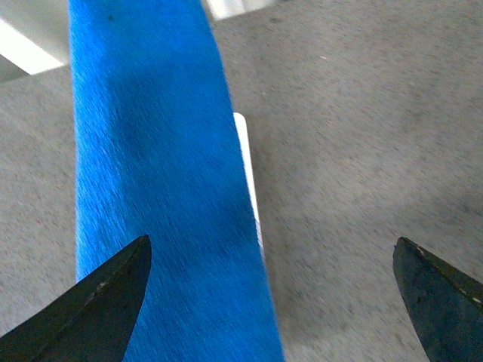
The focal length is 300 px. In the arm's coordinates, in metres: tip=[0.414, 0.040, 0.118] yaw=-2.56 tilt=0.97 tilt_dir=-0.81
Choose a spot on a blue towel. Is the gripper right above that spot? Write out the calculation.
Blue towel: pixel (161, 173)
Going straight down, the gripper lands at: (300, 297)
Error right in the picture ≈ -0.064 m
Error up in the picture ≈ 0.052 m
Picture right, in the arm's axes = (cos(yaw), sin(yaw)) = (cos(-2.56), sin(-2.56)) = (-0.836, -0.549)
Picture up, in the arm's axes = (-sin(yaw), cos(yaw)) = (0.549, -0.836)
Move = error right × picture right + error up × picture up = -0.064 × (-0.836, -0.549) + 0.052 × (0.549, -0.836) = (0.082, -0.008) m
Target = tip + move = (0.414, 0.040) + (0.082, -0.008) = (0.496, 0.032) m
Length of the move = √(0.082² + (-0.008)²) = 0.082 m
Lined up (within 0.02 m)? 0.082 ≥ 0.02, so no
